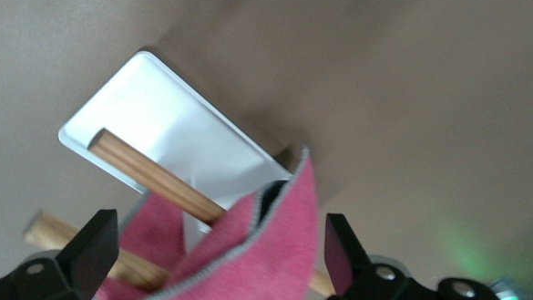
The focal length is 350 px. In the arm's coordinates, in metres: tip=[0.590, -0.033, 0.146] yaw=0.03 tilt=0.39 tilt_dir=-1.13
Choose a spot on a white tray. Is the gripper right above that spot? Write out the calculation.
White tray: pixel (147, 105)
Where the gripper would land: (201, 99)
Offset right in the picture ≈ -0.045 m
Offset up in the picture ≈ -0.001 m
Picture right, in the arm's axes = (cos(yaw), sin(yaw)) = (cos(0.03), sin(0.03)) = (1.000, 0.030)
Picture up, in the arm's axes = (-sin(yaw), cos(yaw)) = (-0.030, 1.000)
Move = offset right * picture right + offset up * picture up = -0.045 * (1.000, 0.030) + (-0.001) * (-0.030, 1.000) = (-0.045, -0.002) m
Goal = tip + move = (0.590, -0.033) + (-0.045, -0.002) = (0.545, -0.035) m
Length of the move = sqrt((-0.045)^2 + (-0.002)^2) = 0.045 m
Lined up (within 0.02 m)? 0.045 >= 0.02, so no
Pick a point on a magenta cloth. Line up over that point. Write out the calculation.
Magenta cloth: pixel (252, 264)
Where the gripper would land: (201, 99)
Offset right in the picture ≈ 0.019 m
Offset up in the picture ≈ -0.058 m
Picture right, in the arm's axes = (cos(yaw), sin(yaw)) = (cos(0.03), sin(0.03)) = (1.000, 0.030)
Picture up, in the arm's axes = (-sin(yaw), cos(yaw)) = (-0.030, 1.000)
Move = offset right * picture right + offset up * picture up = 0.019 * (1.000, 0.030) + (-0.058) * (-0.030, 1.000) = (0.021, -0.057) m
Goal = tip + move = (0.590, -0.033) + (0.021, -0.057) = (0.611, -0.090) m
Length of the move = sqrt(0.021^2 + (-0.057)^2) = 0.061 m
Already lined up (within 0.02 m)? 0.061 >= 0.02, so no
